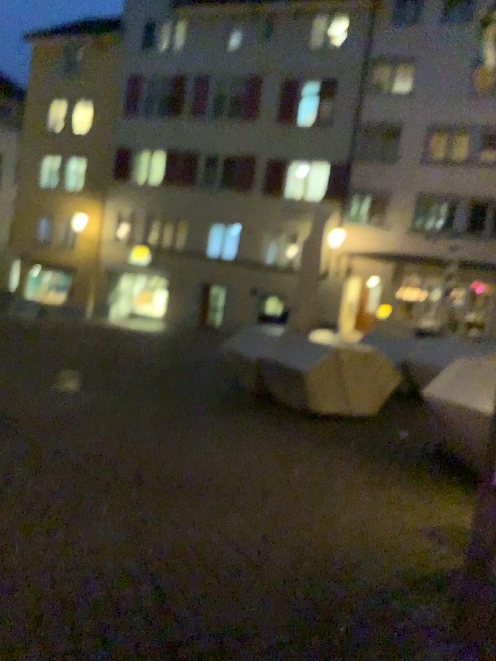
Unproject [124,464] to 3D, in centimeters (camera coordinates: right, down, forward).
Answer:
(-84, 97, 382)

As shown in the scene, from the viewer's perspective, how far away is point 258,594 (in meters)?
2.39

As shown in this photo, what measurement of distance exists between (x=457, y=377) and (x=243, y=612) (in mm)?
3147

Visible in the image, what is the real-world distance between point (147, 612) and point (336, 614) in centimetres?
77

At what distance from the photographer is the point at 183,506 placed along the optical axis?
10.6 feet

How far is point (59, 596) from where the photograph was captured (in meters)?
2.22

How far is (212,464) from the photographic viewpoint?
3969mm

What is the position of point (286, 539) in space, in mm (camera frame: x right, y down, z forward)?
(208, 1137, 2936)

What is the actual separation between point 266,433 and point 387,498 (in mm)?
1471

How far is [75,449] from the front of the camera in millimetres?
4059

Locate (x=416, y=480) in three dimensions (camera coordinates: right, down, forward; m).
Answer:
(1.22, 1.14, 4.05)

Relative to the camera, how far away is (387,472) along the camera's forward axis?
417 cm

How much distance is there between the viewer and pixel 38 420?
4656mm

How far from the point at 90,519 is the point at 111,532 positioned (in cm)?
19

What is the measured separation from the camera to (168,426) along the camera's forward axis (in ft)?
15.8

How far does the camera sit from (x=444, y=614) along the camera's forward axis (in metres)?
2.37
